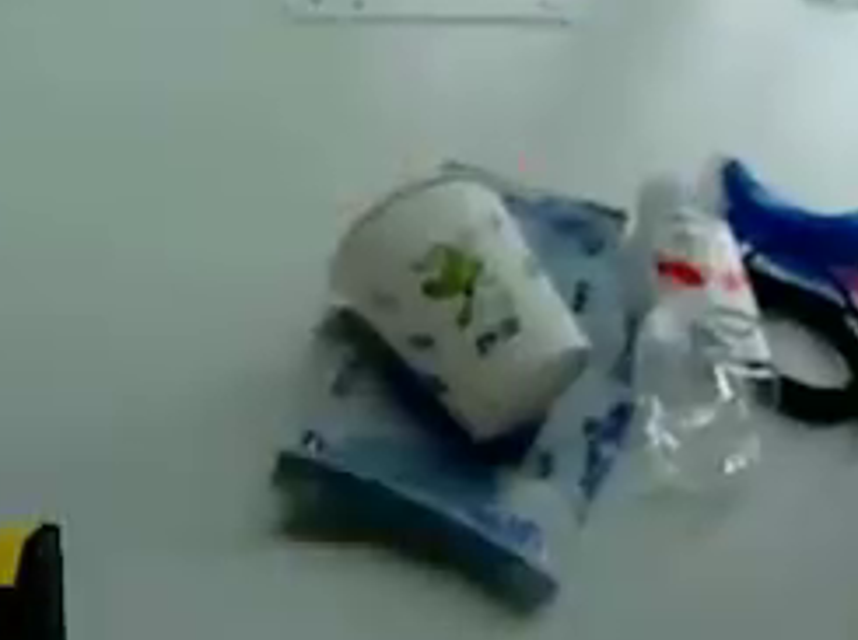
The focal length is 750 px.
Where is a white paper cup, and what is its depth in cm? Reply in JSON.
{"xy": [443, 271], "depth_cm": 25.2}
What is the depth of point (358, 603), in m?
0.216
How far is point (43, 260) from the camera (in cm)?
28.9
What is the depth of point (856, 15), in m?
1.171
